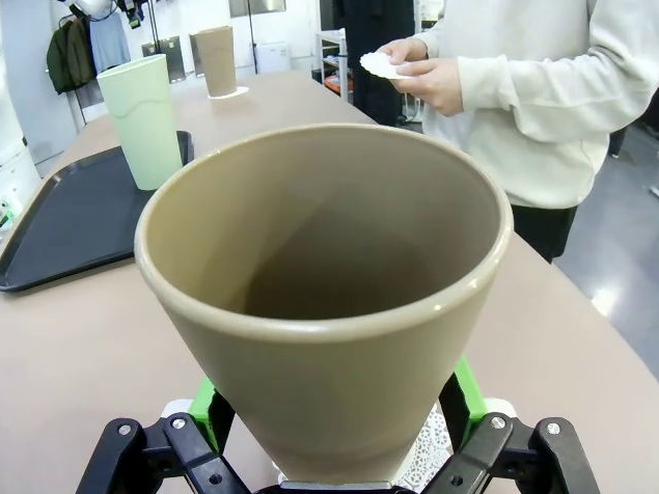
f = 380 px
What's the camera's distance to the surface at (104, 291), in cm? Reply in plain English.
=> That's 29.2 cm.
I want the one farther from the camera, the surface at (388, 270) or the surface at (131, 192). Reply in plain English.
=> The surface at (131, 192), by depth.
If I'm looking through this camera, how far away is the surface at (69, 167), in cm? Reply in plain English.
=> Somewhere near 52.4 cm.
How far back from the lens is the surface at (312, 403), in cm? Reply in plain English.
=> It's roughly 7.2 cm from the lens.
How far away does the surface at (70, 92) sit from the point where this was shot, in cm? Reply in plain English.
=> 297.0 cm from the camera.
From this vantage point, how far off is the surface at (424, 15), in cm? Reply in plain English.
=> Somewhere near 265.9 cm.
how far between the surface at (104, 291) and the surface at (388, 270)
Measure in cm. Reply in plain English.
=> 27.7 cm
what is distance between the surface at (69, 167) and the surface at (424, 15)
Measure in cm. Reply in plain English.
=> My estimate is 306.1 cm.
